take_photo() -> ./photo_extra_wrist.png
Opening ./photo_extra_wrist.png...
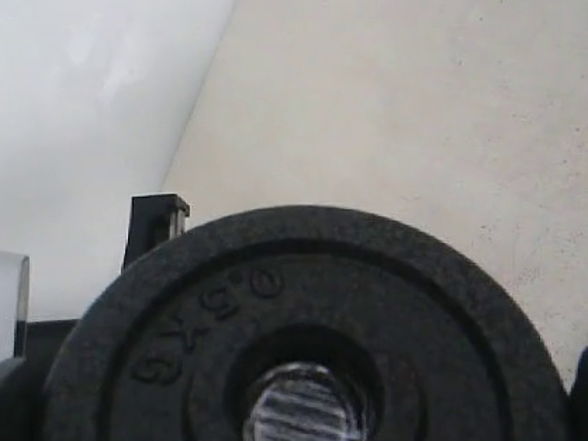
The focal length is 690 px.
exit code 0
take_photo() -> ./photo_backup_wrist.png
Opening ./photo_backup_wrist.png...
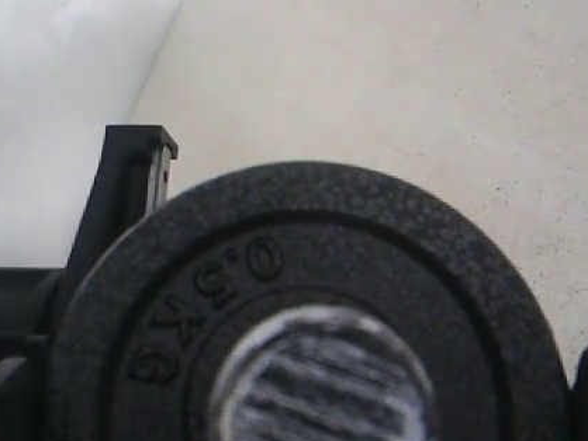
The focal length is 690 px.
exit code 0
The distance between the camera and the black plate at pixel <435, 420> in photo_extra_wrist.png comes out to eleven centimetres.
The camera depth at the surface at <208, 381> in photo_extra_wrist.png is eleven centimetres.
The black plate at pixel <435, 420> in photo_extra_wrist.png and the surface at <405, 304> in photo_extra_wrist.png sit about two centimetres from each other.
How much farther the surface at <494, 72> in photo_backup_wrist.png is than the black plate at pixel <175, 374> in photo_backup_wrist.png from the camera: twenty-eight centimetres.
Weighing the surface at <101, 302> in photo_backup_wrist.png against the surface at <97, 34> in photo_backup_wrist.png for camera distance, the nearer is the surface at <101, 302> in photo_backup_wrist.png.
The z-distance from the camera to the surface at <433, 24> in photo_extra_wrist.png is fifty-one centimetres.
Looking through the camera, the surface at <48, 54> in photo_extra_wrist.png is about seventy-two centimetres away.
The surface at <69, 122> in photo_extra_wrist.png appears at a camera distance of seventy-five centimetres.
